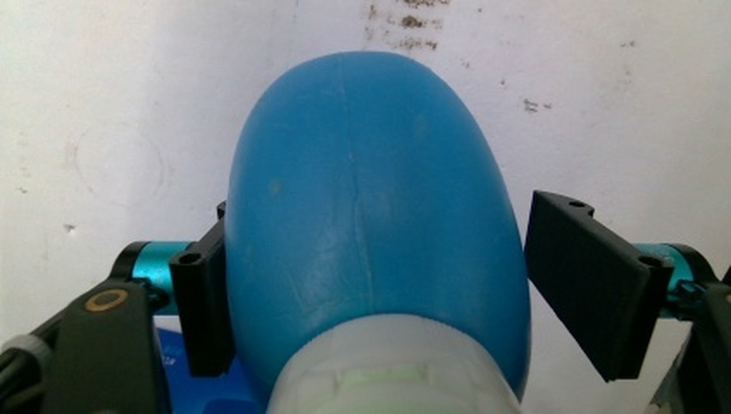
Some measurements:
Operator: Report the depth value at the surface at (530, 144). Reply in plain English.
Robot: Seen from the camera, the surface at (530, 144) lies at a depth of 21.3 centimeters.
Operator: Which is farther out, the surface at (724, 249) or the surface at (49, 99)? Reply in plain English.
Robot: Checking the surface at (724, 249) against the surface at (49, 99), the farther from the camera turns out to be the surface at (724, 249).
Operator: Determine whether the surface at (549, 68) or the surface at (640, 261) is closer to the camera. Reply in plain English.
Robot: In the comparison between the surface at (549, 68) and the surface at (640, 261), the closer to the camera is the surface at (640, 261).
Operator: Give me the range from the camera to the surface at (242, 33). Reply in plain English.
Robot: The z-distance from the camera to the surface at (242, 33) is 19.3 centimeters.
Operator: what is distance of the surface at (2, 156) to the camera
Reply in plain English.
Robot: The surface at (2, 156) appears at a camera distance of 21.2 centimeters.
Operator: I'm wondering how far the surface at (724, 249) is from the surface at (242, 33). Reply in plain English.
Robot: The direct distance between the surface at (242, 33) and the surface at (724, 249) works out to 31.6 centimeters.
